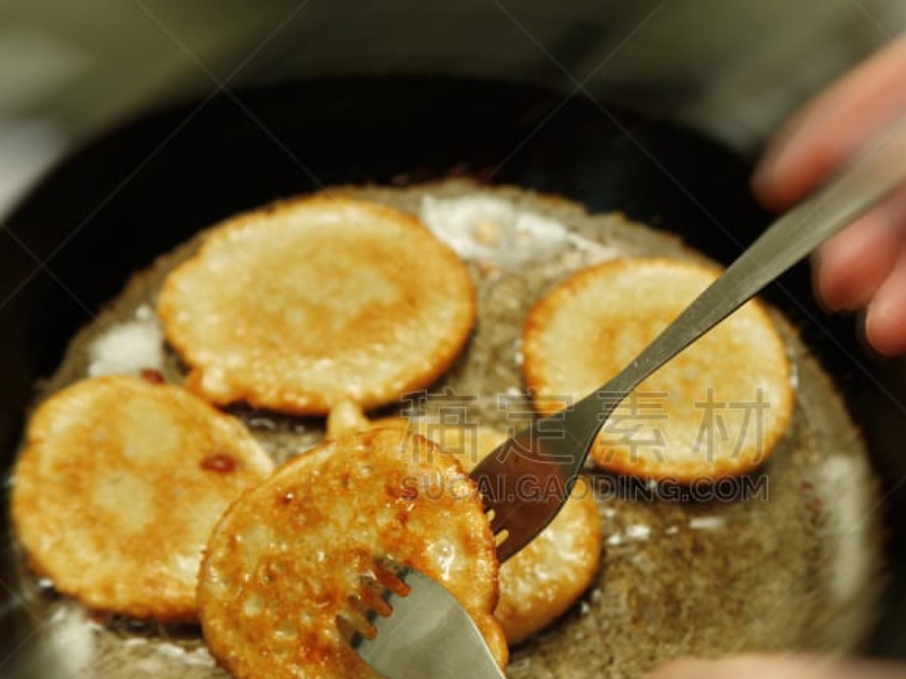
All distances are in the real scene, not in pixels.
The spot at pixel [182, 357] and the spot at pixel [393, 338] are 7 centimeters apart.
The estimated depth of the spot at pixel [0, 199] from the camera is 43 centimeters.
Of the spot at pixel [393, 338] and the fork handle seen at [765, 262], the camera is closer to the fork handle seen at [765, 262].
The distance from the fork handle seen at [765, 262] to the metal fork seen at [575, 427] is 7 centimeters.
